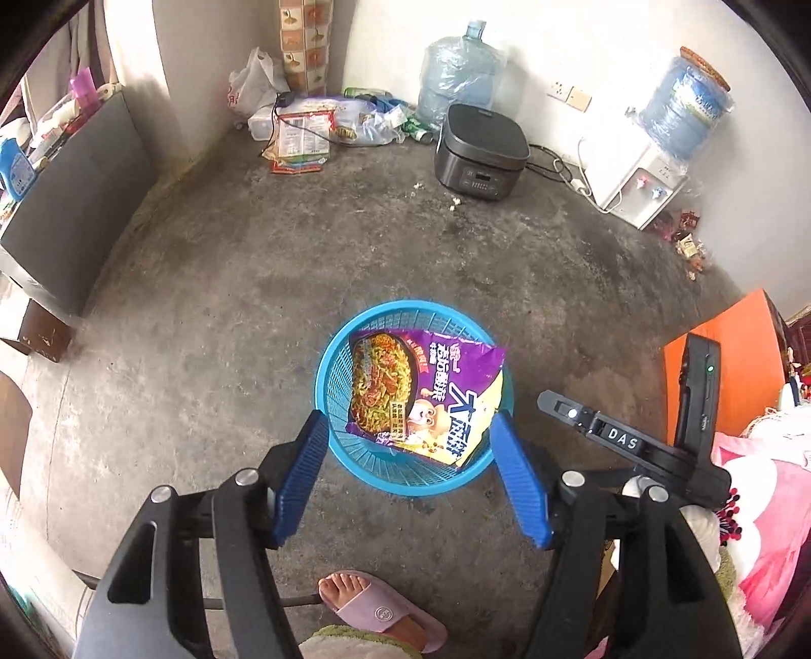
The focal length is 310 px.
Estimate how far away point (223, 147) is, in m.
0.790
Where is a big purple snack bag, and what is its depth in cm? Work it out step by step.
Pixel: (426, 392)
Edge pixels: (409, 451), (432, 332)
Apparent size = √((432 − 409)² + (451 − 332)²) = 121 px
Actual size ≈ 16.2 cm
Depth = focal length × actual size ÷ apparent size = 310 × 16.2 ÷ 121 = 41.5 cm
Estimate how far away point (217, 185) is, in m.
0.719
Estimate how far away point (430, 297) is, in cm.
67.0
